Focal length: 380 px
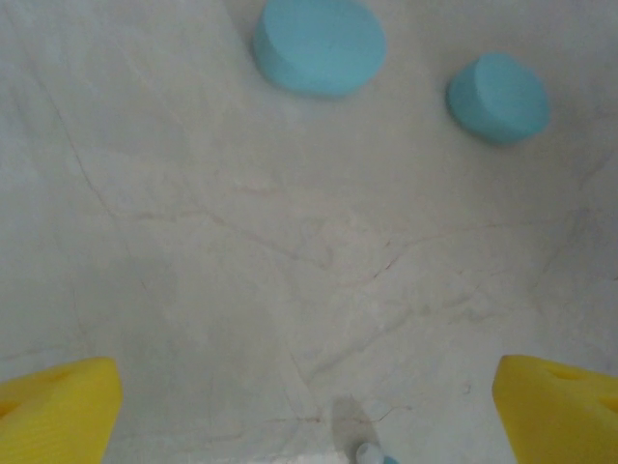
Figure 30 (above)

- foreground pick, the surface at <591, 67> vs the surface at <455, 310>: the surface at <455, 310>
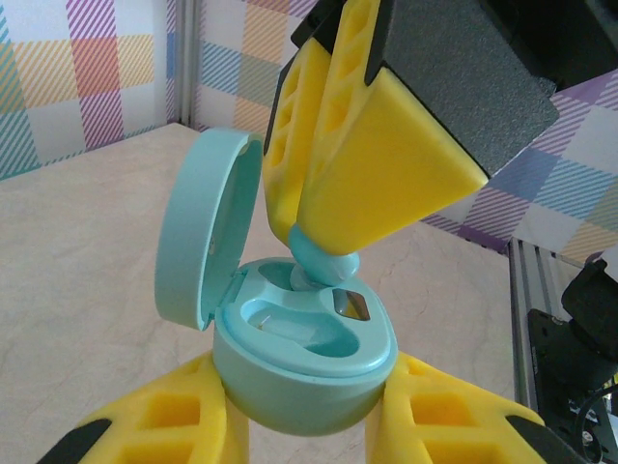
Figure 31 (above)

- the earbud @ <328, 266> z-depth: 9cm
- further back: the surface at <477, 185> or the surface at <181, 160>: the surface at <181, 160>
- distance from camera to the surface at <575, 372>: 41cm
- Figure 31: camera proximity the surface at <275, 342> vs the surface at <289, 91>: the surface at <275, 342>
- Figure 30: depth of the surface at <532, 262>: 23cm
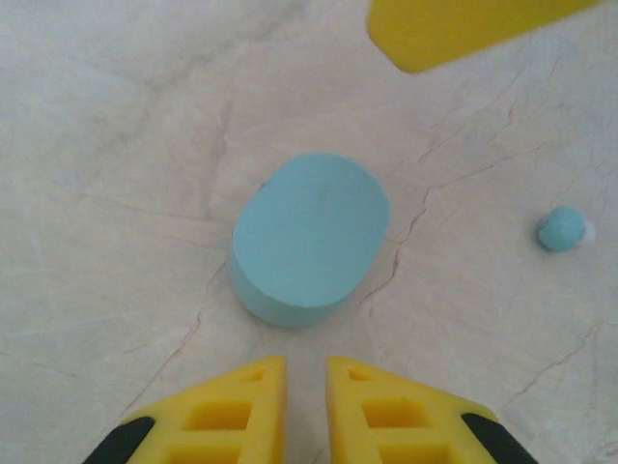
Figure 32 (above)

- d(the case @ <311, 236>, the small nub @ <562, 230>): 12cm
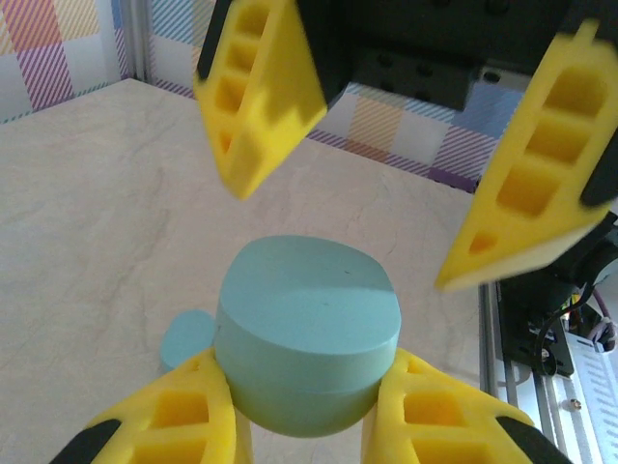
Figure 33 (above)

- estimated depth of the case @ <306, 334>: 7cm
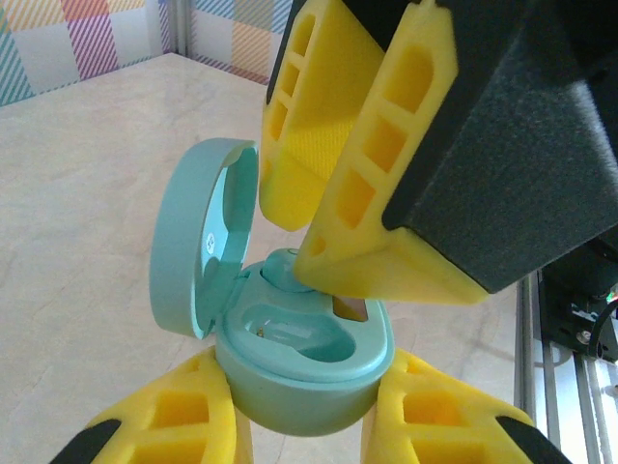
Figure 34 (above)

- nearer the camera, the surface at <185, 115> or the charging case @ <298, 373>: the charging case @ <298, 373>
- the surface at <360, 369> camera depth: 7cm
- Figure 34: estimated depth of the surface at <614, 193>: 7cm
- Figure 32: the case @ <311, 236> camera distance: 11cm
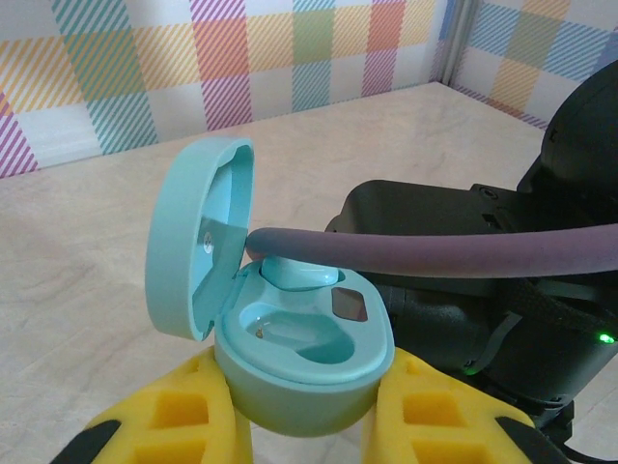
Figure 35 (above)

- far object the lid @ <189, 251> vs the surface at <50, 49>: the surface at <50, 49>
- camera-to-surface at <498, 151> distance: 64cm
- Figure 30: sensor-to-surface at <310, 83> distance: 17cm
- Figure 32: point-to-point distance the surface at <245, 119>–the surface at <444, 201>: 9cm
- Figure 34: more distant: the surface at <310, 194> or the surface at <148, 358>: the surface at <148, 358>
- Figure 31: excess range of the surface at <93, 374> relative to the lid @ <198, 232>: 26cm
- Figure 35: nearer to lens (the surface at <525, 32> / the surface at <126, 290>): the surface at <126, 290>
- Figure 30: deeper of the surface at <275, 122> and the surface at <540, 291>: the surface at <540, 291>
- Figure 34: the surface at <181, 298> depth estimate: 6cm
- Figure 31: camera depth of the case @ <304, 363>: 6cm
